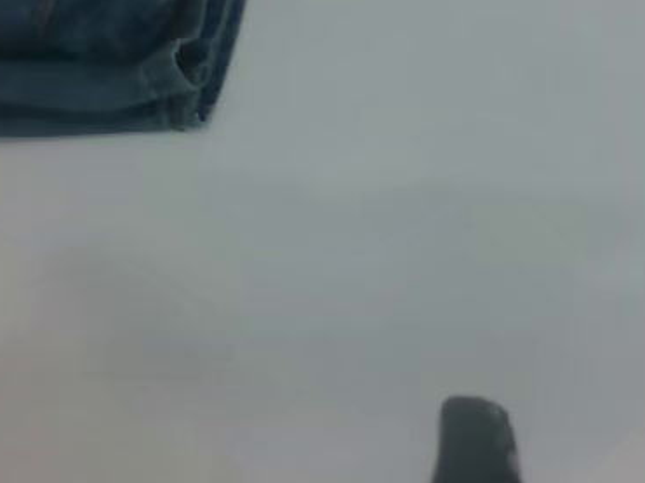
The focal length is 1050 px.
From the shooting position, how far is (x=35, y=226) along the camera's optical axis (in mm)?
516

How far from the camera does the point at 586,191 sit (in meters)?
0.516

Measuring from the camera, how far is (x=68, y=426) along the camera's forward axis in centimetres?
46.6

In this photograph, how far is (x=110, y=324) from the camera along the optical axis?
1.603 feet

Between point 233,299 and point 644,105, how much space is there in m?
0.234

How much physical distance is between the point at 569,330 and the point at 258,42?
0.743 feet

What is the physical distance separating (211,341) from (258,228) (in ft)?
0.202

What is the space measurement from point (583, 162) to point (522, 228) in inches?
2.00

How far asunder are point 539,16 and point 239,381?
26.2 cm

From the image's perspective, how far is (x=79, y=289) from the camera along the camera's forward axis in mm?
498

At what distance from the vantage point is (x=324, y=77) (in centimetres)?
55.5

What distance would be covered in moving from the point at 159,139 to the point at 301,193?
0.264ft

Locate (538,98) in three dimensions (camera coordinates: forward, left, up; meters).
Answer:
(0.545, -0.112, 0.075)

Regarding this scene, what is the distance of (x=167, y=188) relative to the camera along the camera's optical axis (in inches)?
20.61

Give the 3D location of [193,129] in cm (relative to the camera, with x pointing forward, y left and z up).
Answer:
(54.0, 6.6, 5.7)

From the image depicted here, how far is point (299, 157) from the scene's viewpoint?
0.531 m

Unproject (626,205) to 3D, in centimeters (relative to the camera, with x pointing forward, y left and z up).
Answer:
(51.1, -14.8, 1.7)

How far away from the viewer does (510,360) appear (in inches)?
18.68
